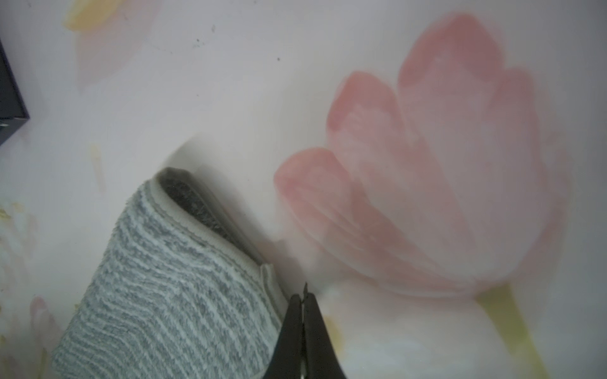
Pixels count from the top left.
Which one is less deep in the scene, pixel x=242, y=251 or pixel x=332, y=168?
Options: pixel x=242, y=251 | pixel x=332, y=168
pixel x=332, y=168
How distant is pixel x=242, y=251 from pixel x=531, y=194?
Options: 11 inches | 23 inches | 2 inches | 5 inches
5 inches
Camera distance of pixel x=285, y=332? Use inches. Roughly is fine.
3 inches
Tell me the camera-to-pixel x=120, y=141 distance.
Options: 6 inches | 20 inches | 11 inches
6 inches
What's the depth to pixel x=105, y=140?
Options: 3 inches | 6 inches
6 inches
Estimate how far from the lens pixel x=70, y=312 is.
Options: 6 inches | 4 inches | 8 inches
8 inches
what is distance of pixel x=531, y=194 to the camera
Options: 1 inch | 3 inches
3 inches
